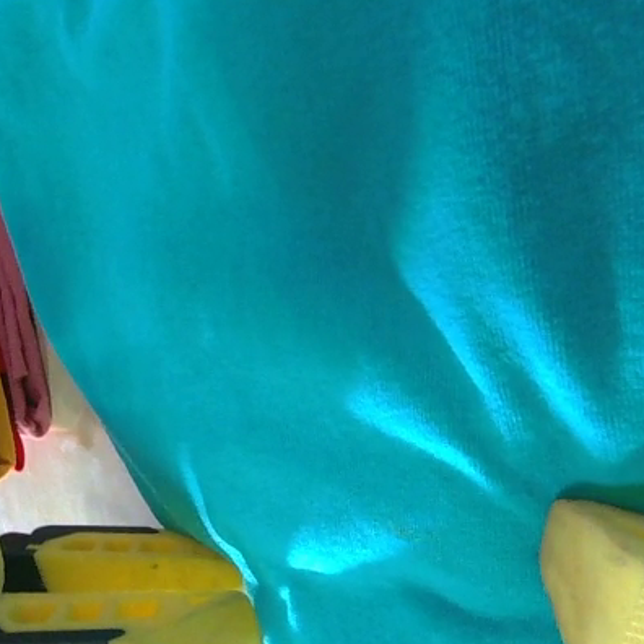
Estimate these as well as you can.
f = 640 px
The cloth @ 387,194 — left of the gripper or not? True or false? False.
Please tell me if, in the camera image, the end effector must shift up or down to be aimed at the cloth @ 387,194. up
